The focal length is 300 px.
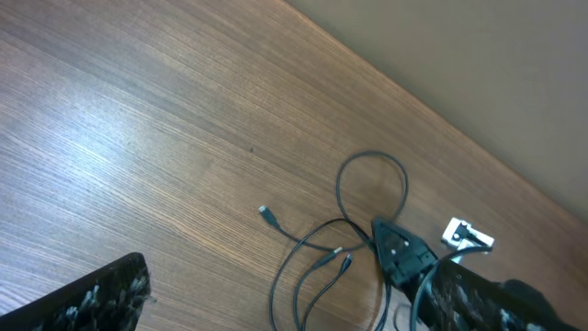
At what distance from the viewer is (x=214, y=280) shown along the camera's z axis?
0.37 m

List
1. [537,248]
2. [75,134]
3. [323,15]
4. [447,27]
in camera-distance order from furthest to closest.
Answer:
[537,248] > [323,15] > [447,27] > [75,134]

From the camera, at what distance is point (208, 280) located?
368mm

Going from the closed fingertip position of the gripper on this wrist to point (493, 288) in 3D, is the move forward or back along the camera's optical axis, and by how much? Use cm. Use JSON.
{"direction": "back", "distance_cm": 2.2}

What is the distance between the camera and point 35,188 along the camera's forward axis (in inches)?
12.82

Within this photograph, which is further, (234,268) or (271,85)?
(271,85)

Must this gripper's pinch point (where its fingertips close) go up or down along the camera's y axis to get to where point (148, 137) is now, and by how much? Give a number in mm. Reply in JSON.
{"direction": "up", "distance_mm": 70}

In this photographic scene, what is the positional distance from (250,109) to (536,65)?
1.284ft

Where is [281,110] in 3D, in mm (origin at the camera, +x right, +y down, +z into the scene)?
(-19, -82, 440)

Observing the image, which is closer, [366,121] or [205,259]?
[205,259]

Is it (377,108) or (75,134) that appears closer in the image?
(75,134)

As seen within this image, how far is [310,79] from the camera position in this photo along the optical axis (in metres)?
0.47

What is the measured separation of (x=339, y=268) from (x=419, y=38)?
35.6cm

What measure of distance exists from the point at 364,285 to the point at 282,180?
19.6cm

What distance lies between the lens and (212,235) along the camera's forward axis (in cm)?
37.9

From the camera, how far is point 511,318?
6.3 cm

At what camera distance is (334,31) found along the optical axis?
0.50m

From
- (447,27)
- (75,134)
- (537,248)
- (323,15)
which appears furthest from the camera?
(537,248)

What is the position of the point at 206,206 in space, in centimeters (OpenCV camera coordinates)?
(-11.3, 5.1, 38.2)

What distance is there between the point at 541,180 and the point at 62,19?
833mm

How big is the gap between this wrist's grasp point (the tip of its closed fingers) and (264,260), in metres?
0.32

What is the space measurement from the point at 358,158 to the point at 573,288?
1.738 ft

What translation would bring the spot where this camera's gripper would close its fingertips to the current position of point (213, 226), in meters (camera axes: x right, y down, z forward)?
(-0.103, 0.043, 0.286)

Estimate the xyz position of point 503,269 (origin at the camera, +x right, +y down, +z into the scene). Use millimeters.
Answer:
(378, 187, 532)

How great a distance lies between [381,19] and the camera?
0.44m

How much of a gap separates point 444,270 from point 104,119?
0.40m

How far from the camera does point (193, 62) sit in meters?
0.41
